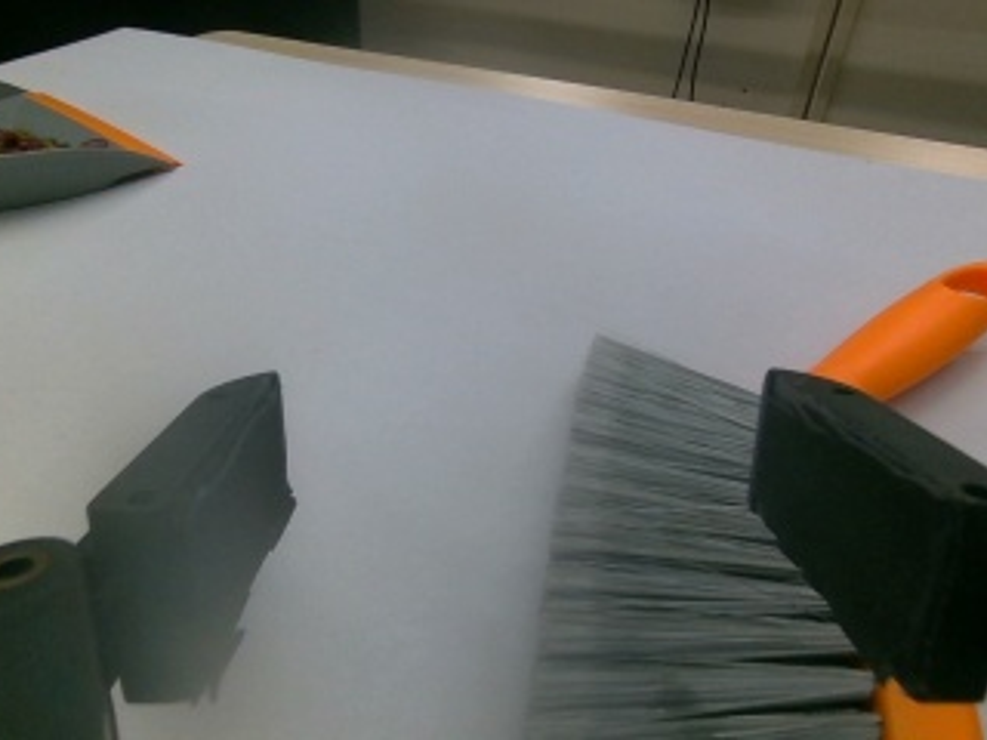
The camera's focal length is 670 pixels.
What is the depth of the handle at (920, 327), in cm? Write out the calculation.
True size ≈ 2.3 cm
Endpoints: (901, 299), (944, 363)
Size in the image = √((944 - 901)² + (363 - 299)²) = 77 px
Distance from the camera = focal length × true size / size in the image = 670 × 2.3 / 77 = 20.0 cm
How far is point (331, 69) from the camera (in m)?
0.475
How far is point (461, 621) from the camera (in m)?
0.150
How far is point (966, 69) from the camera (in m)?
1.138
